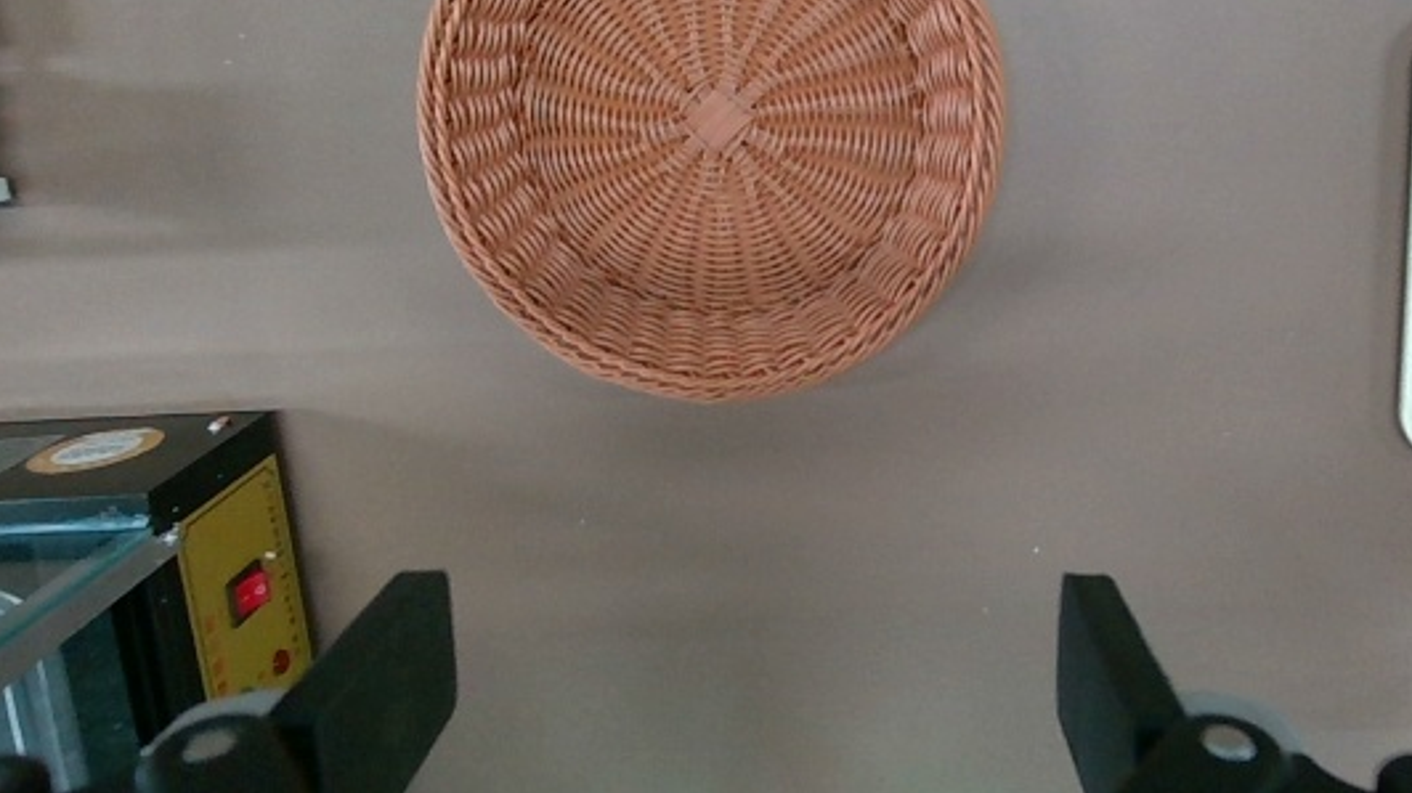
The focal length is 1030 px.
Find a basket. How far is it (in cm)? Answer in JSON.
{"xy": [712, 88], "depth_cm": 55.4}
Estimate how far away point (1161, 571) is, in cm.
62.9
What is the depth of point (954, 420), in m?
0.608
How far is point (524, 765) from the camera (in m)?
0.657
